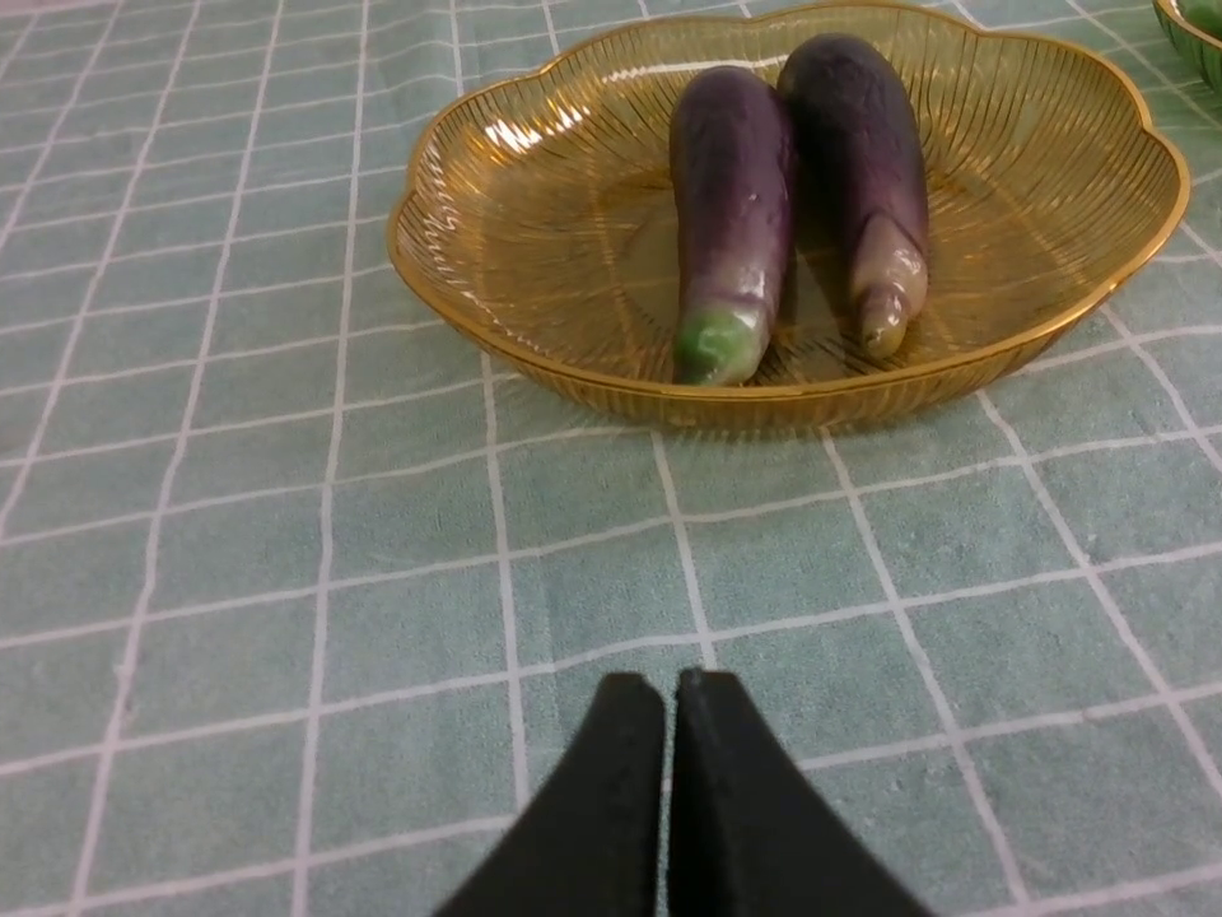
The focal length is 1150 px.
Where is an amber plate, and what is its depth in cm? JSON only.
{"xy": [532, 220], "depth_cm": 42.1}
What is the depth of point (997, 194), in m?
0.405
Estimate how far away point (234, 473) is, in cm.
34.2
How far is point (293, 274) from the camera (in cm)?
42.1
